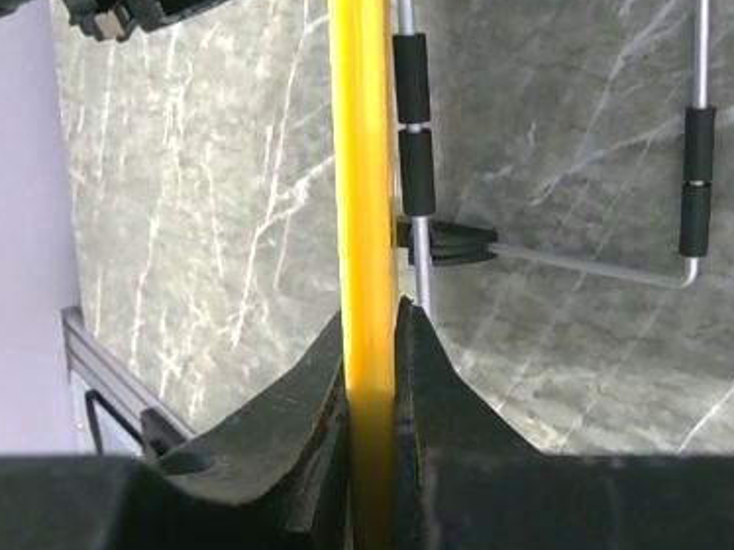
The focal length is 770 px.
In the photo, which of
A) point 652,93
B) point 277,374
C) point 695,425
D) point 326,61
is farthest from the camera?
point 277,374

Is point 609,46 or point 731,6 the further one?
point 609,46

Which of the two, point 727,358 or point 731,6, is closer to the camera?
point 731,6

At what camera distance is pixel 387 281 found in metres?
0.093

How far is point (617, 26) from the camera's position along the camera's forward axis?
0.283m

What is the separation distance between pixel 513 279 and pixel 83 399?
0.670 meters

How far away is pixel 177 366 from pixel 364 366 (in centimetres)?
60.1

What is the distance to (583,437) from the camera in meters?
0.347

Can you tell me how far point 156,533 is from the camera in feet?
0.123

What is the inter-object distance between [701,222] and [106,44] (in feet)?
1.705

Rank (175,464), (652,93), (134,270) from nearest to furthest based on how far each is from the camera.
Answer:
1. (175,464)
2. (652,93)
3. (134,270)

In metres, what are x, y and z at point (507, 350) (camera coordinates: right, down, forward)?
(0.068, 0.036, 0.370)

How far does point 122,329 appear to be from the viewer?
2.480 ft

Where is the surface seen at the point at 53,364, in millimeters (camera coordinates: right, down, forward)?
(-351, 99, 894)

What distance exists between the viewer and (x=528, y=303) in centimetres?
35.2

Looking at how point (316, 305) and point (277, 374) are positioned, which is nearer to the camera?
point (316, 305)

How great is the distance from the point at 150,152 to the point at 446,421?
1.871 ft

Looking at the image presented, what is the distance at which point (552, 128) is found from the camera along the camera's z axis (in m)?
0.318

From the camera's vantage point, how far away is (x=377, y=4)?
0.082 metres

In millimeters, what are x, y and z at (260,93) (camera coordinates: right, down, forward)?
(-66, -113, 479)

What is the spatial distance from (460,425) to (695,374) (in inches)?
9.44

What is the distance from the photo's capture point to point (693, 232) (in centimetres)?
27.7

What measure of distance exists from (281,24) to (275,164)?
87mm
